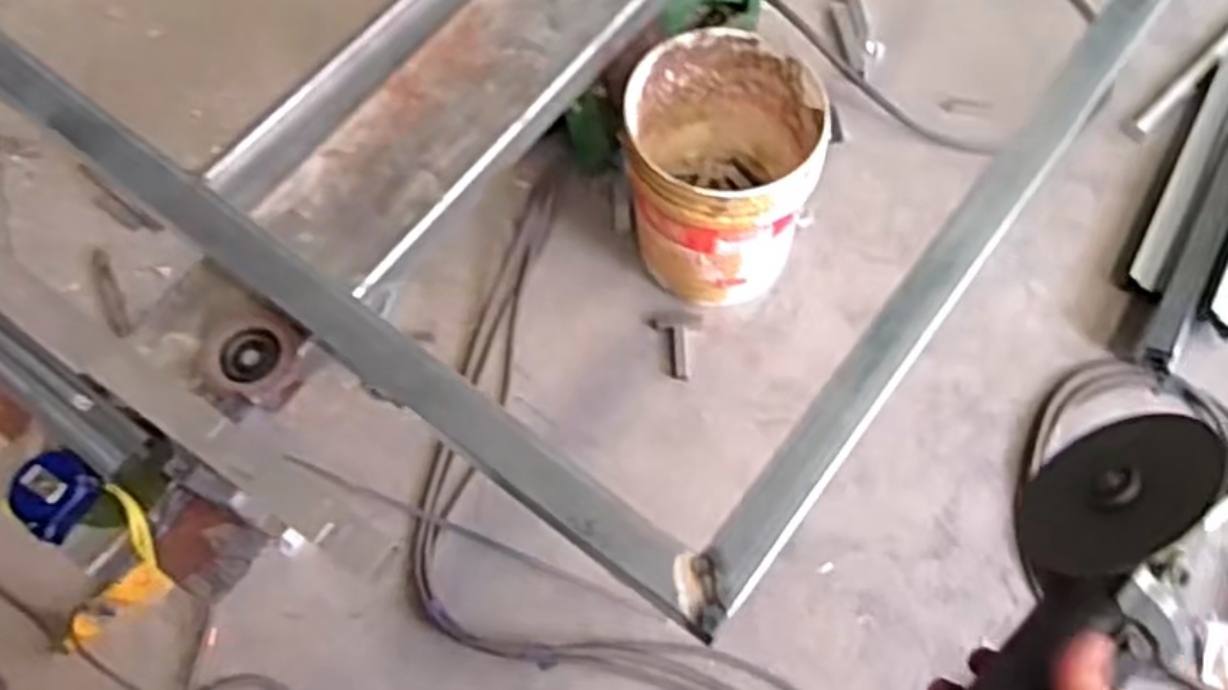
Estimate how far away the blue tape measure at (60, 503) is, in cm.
83.4
